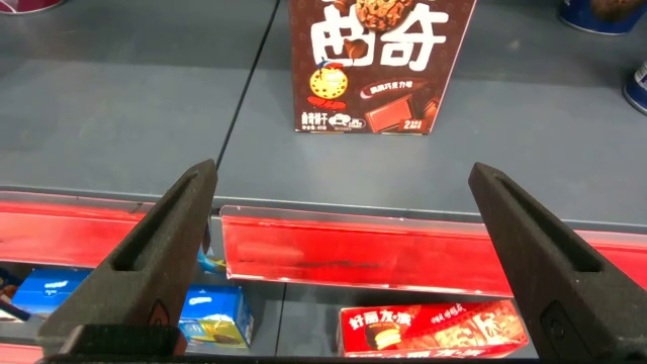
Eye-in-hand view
Looking at this photo, would you say point [70, 65] is nearer to the camera than point [283, 345]?
Answer:
Yes
Compare point [401, 342] with point [95, 124]: which one is closer to the camera?
Answer:
Point [95, 124]
Can you tell how far point [580, 59] is from the camera?
Answer:
0.276 meters
